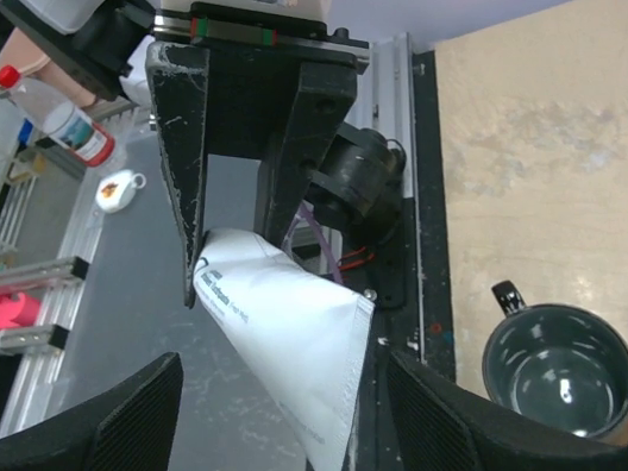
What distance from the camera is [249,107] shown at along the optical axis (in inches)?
8.33

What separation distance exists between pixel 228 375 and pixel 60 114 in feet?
1.634

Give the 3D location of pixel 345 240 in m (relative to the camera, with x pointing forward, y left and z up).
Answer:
(0.577, -0.034, -0.006)

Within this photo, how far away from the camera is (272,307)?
0.146 metres

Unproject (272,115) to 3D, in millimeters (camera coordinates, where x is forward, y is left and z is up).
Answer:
(218, 18, 51)

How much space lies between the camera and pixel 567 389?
0.400 m

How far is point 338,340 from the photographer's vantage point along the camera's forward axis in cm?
12.3

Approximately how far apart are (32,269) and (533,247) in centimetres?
72.3

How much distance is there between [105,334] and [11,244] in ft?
6.567

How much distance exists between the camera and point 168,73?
6.74 inches

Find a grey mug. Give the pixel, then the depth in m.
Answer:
[560, 369], 0.408 m

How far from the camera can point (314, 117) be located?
7.59 inches

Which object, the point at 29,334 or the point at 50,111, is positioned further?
the point at 50,111

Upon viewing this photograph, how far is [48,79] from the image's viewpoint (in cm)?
89.7

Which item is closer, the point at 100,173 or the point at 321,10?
the point at 321,10

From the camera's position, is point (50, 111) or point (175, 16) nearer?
point (175, 16)

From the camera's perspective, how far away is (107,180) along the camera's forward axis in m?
0.820

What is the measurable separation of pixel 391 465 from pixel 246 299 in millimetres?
364
